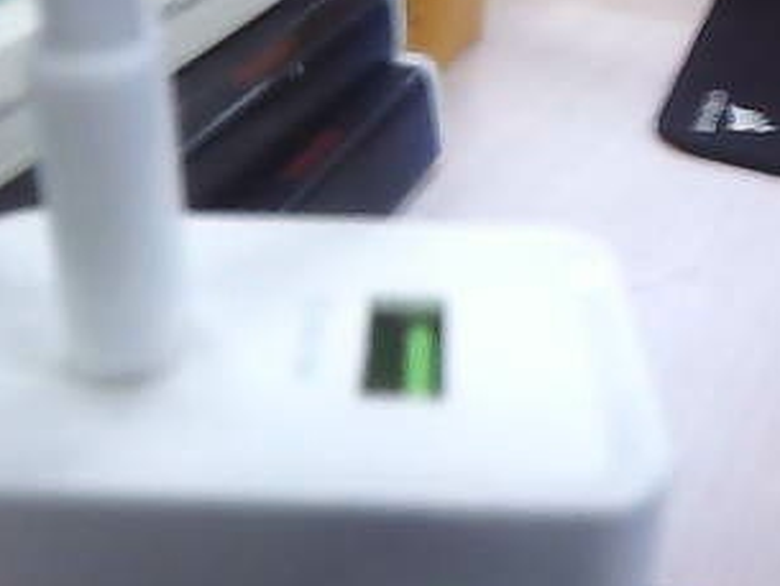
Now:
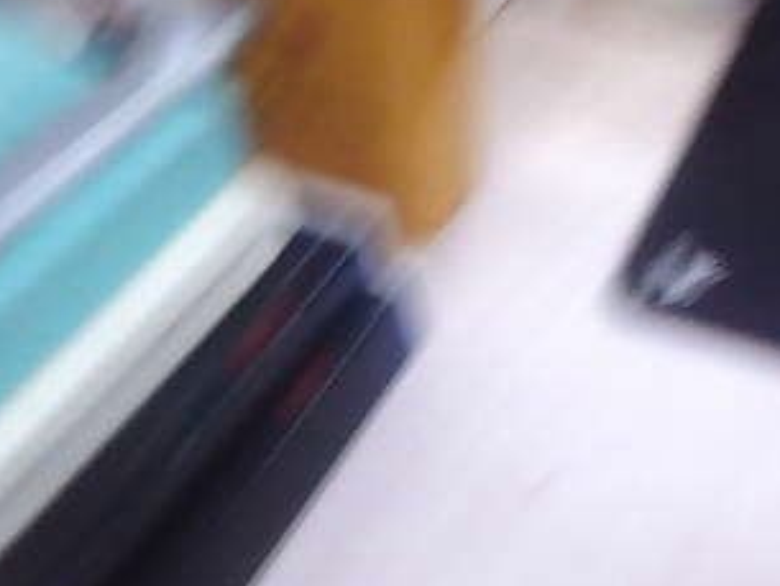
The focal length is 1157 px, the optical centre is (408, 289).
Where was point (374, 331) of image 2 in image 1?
[399, 111]
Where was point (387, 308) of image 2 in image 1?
[417, 85]
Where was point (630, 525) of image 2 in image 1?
[735, 338]
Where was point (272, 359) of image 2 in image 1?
[284, 98]
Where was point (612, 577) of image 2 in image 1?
[726, 388]
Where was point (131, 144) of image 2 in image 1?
out of view
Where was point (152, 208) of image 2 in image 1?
out of view
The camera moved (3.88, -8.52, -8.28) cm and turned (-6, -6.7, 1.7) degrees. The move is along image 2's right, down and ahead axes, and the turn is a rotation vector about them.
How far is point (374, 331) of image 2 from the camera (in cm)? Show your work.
Same point in image 1: (399, 111)
Lens distortion: small
Without the rotation = (399, 111) rotated by (6, 6.7, -1.7) degrees = (529, -19)
Parallax in y = -19 − 331 = -350 px
Pixels from centre = -19 − 289 = -308 px
Depth = (focal length × move down − pixels from centre × move ahead) ÷ parallax = (1157 × (-8.52) − (-308) × (-8.28)) ÷ (-350) = (-9857.64 − 2550.24) ÷ (-350) = -12407.88 ÷ (-350) = 35.5 cm
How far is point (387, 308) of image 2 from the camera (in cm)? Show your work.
Same point in image 1: (417, 85)
Lens distortion: small
Without the rotation = (417, 85) rotated by (6, 6.7, -1.7) degrees = (547, -47)
Parallax in y = -47 − 308 = -355 px
Pixels from centre = -47 − 289 = -336 px
Depth = (focal length × move down − pixels from centre × move ahead) ÷ parallax = (1157 × (-8.52) − (-336) × (-8.28)) ÷ (-355) = (-9857.64 − 2782.08) ÷ (-355) = -12639.72 ÷ (-355) = 35.6 cm
